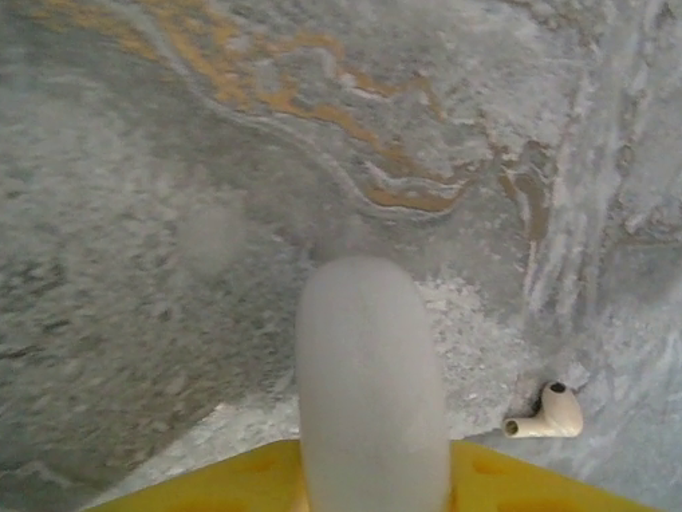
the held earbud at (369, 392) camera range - 64 mm
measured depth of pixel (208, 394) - 99 mm
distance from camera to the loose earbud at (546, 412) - 170 mm
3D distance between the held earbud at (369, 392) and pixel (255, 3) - 64 mm
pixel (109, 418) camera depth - 89 mm
